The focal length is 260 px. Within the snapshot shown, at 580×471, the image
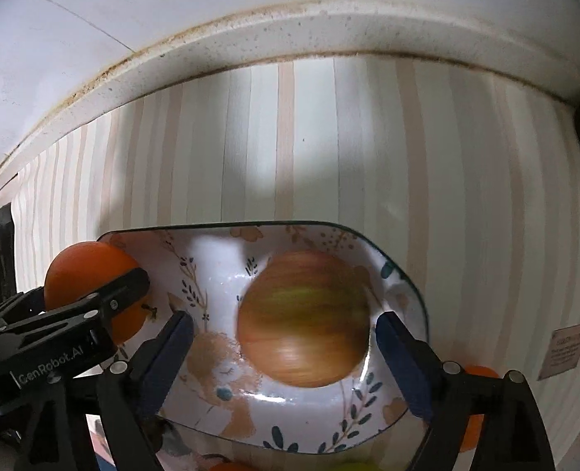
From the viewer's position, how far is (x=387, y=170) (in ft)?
0.474

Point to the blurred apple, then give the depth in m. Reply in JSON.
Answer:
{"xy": [304, 320], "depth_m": 0.093}

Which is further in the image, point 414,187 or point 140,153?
point 140,153

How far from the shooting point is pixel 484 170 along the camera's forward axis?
0.129 meters

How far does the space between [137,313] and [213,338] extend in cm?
5.8

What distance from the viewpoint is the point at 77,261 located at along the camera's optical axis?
0.128 metres

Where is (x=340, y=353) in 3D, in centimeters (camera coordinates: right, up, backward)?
(2.0, -4.6, -9.2)

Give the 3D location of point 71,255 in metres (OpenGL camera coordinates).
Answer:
(-0.151, -0.012, -0.129)

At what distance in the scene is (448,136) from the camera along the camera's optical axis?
13.4cm

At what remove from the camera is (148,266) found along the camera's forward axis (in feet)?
0.547

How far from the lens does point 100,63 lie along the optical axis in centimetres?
13.3

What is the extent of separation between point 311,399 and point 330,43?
0.242m

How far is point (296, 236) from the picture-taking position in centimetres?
13.0

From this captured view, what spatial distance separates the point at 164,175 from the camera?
180 millimetres

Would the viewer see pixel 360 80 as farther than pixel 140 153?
No

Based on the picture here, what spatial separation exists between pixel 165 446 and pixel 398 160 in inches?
14.05

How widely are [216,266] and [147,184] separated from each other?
97 mm

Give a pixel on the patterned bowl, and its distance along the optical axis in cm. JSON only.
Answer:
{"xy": [406, 290], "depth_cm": 11.8}
